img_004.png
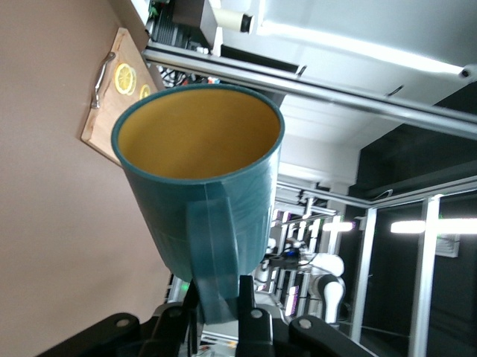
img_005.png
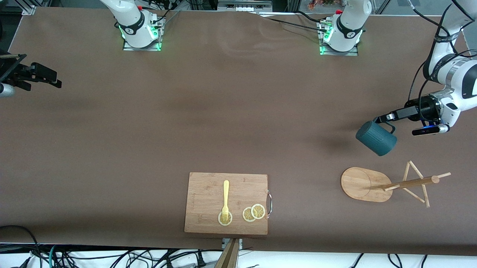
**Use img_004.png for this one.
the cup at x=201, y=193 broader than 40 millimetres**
Yes.

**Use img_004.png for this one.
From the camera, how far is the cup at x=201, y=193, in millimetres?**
About 109 millimetres.

